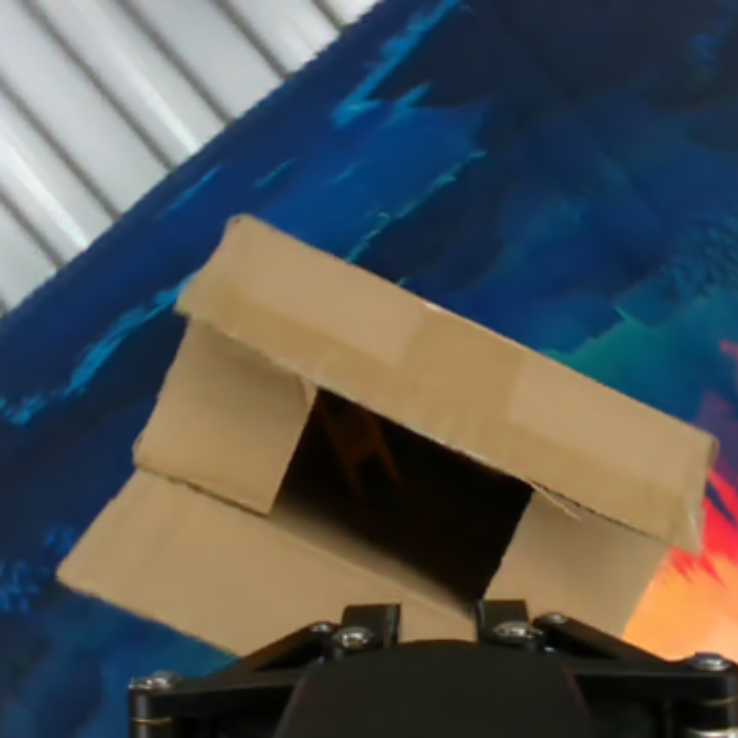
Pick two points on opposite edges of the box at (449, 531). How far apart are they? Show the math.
Real span ≈ 20.6 cm
Edges: (158, 402), (633, 612)
Span in the image = √((633 − 158)² + (612 − 402)²) = 519 px
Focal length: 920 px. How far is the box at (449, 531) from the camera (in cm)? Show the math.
Distance = focal length × real span ÷ span in the image = 920 × 20.6 ÷ 519 = 36.5 cm
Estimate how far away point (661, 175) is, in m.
0.501
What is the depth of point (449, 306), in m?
0.502
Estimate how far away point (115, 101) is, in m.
0.496
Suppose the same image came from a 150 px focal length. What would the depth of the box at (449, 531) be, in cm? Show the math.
Distance = focal length × real span ÷ span in the image = 150 × 20.6 ÷ 519 = 6.0 cm
